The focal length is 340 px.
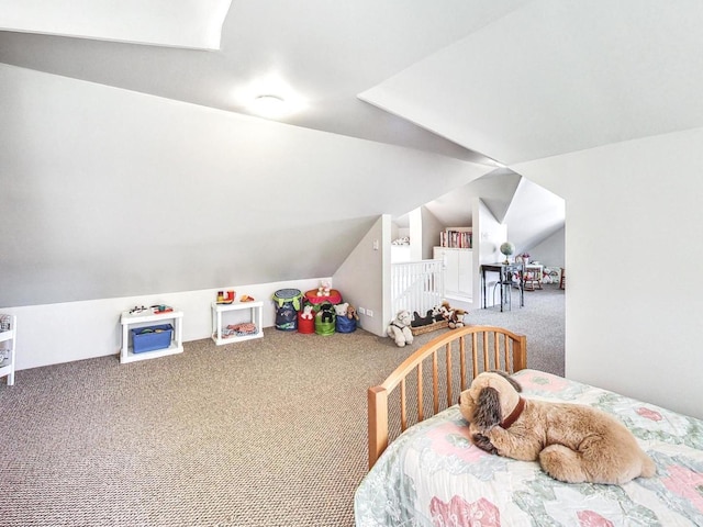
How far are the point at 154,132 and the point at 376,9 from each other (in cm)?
175

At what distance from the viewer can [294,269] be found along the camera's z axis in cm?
484

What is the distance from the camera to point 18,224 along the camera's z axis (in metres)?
2.59

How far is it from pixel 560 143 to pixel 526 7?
1.15m

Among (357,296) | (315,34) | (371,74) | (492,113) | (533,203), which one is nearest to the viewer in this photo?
(315,34)

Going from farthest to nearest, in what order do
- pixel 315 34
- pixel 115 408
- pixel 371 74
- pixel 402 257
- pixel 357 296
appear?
pixel 402 257 > pixel 357 296 > pixel 115 408 > pixel 371 74 > pixel 315 34

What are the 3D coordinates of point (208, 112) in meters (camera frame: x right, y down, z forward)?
(-1.00, -1.05, 2.36)

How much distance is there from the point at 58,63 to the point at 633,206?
3295 millimetres

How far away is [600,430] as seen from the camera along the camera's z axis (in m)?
1.25

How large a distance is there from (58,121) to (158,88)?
65 cm

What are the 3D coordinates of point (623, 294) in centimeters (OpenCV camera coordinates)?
(169, 19, 211)

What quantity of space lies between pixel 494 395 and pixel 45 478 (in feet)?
8.08

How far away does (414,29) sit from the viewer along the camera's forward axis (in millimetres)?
1461

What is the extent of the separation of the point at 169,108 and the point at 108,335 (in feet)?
9.48

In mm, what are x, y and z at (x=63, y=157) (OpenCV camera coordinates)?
(-1909, -702, 2248)

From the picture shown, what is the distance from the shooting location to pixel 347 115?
2477 millimetres

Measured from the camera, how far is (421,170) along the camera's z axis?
3785mm

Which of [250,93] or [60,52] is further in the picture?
[250,93]

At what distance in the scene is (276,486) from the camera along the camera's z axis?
184cm

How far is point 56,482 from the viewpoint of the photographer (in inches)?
74.2

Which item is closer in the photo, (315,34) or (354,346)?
(315,34)

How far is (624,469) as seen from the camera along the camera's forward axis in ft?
3.71

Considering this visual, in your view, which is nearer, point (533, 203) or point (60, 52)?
point (60, 52)
